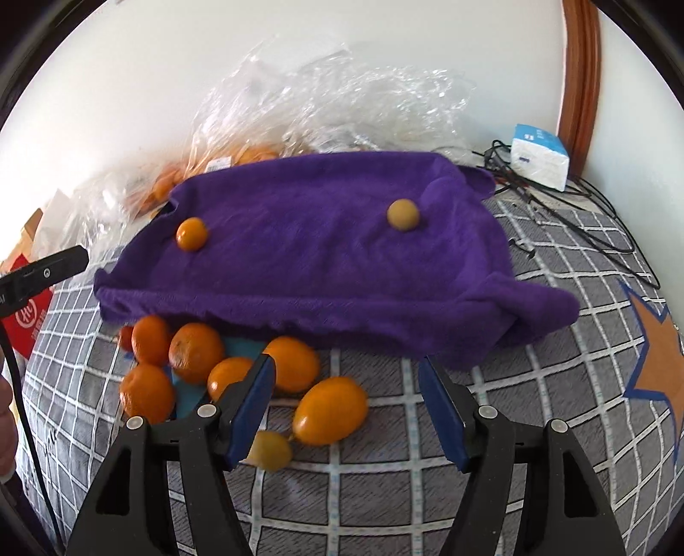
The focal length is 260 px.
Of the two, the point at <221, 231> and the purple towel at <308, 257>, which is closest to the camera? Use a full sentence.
Looking at the point at <221, 231> and the purple towel at <308, 257>, what sits nearer the lens is the purple towel at <308, 257>.
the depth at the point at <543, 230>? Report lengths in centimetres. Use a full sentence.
Relative to the camera, the point at <543, 230> sits at a depth of 20.7 centimetres.
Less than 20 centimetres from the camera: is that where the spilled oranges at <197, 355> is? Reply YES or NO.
YES
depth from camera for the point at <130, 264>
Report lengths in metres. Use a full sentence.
The point at <130, 264> lies at roughly 0.204 metres from the camera.
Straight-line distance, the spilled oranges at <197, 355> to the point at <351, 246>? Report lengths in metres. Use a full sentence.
The real-world distance between the spilled oranges at <197, 355> and the point at <351, 246> is approximately 0.139 metres.
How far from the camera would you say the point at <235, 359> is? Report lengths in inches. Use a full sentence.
In camera coordinates, the point at <235, 359> has a depth of 5.5 inches.
